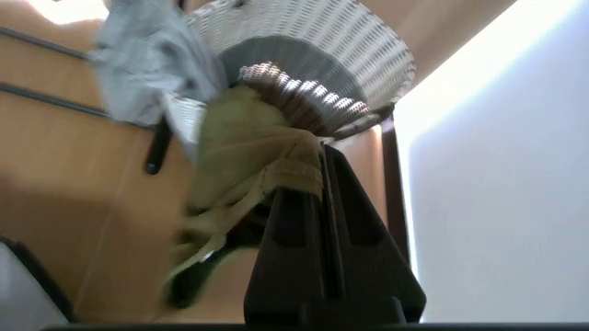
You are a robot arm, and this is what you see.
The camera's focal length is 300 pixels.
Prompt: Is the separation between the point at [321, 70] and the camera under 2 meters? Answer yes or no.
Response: yes

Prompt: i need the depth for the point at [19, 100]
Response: The depth is 69.9 centimeters.

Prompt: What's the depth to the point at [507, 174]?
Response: The camera is 66.9 centimeters from the point at [507, 174].

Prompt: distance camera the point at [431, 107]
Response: It's 92.5 centimeters away.

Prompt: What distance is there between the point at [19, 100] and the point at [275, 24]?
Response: Just about 63.1 centimeters.

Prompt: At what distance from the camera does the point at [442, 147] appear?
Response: I'd say 86.0 centimeters.

